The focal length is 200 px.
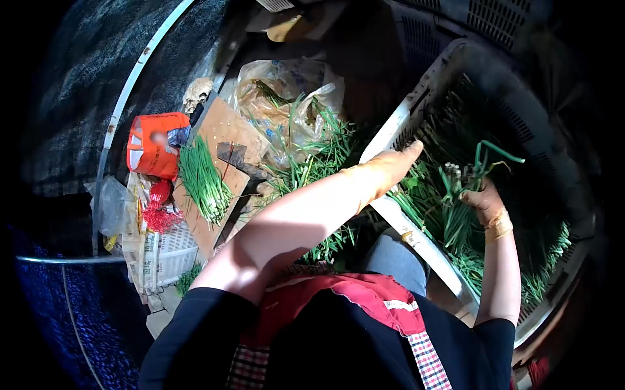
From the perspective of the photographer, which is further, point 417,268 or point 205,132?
point 205,132

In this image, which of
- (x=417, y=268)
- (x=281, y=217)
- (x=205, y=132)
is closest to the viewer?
(x=281, y=217)

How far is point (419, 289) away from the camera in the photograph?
316 mm

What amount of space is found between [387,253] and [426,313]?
0.571 ft

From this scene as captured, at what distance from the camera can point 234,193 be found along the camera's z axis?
61.7 cm

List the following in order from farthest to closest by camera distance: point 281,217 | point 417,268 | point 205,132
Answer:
point 205,132 → point 417,268 → point 281,217

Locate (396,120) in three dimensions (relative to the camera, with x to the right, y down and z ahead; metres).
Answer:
(0.153, -0.127, 0.329)

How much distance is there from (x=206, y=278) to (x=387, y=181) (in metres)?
0.255

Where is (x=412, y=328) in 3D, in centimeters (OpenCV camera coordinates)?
(10.7, 15.0, 15.5)

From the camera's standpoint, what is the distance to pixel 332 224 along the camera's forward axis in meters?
0.246

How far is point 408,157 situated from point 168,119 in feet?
3.060

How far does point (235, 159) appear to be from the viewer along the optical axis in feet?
1.992

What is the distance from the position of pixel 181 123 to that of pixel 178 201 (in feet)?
1.231

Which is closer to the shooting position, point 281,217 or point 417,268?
point 281,217

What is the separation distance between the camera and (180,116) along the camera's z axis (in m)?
0.758

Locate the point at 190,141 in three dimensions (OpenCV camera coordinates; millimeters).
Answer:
(-586, -232, 811)

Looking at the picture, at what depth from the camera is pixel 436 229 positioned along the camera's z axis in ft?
1.404

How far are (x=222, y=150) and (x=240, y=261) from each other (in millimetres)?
569

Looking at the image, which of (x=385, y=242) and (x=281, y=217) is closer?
(x=281, y=217)

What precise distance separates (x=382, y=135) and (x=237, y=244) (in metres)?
0.295

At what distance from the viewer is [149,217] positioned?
2.118 feet

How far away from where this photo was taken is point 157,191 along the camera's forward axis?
0.723 m

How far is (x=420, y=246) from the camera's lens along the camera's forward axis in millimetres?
308
